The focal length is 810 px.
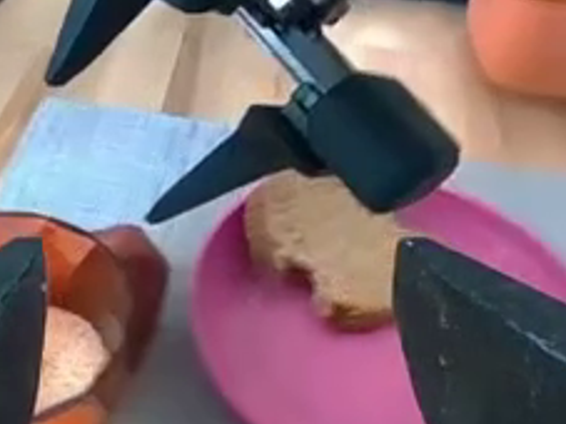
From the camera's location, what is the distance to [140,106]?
20.63 inches

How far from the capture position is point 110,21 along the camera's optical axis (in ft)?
1.016

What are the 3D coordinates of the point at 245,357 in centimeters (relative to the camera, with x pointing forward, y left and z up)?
(38.9, 1.9, -6.8)

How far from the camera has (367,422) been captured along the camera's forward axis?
377mm

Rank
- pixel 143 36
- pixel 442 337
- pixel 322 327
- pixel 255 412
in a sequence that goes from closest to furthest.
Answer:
pixel 442 337, pixel 255 412, pixel 322 327, pixel 143 36

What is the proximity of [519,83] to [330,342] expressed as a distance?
0.269m

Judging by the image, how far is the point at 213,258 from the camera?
40.7 cm

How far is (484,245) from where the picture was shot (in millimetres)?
458

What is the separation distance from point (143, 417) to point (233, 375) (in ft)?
0.144

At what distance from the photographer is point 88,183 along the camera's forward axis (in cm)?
46.2

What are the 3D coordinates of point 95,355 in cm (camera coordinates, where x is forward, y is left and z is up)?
(28.8, 6.7, -5.1)

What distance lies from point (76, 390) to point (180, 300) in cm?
13.6

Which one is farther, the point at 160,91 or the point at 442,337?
the point at 160,91

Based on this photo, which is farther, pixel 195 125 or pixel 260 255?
pixel 195 125

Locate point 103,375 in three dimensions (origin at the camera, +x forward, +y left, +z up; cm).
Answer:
(24.4, 5.5, -4.9)

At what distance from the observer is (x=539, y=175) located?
0.533 m

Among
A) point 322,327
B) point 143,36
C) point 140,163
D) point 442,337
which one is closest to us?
point 442,337

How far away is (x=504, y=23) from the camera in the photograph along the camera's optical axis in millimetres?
558

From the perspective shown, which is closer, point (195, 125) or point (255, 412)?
point (255, 412)

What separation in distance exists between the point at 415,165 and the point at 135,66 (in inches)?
13.86

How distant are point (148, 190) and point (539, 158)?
0.831 feet

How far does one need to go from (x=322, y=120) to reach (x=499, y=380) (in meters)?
0.167

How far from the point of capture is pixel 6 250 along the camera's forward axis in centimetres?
9.7
